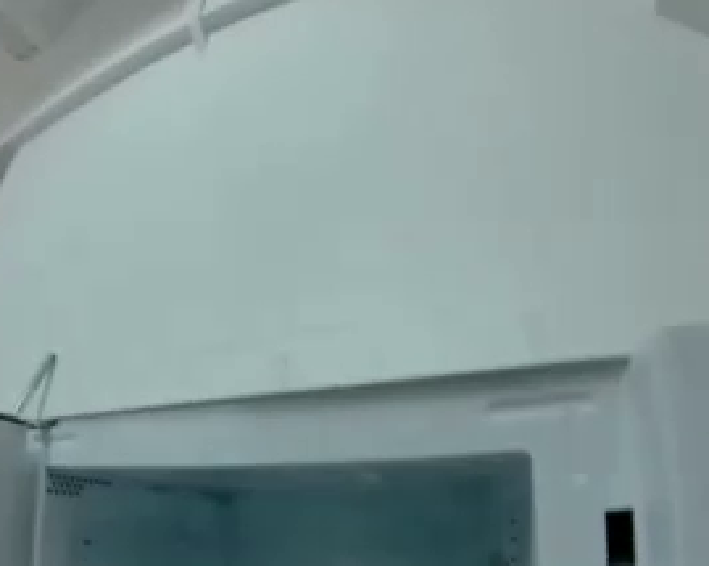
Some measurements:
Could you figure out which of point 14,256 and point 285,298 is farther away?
point 14,256
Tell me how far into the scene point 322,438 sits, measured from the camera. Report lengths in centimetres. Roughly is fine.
17
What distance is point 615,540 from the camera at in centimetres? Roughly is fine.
13
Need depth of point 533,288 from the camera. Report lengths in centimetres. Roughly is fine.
55
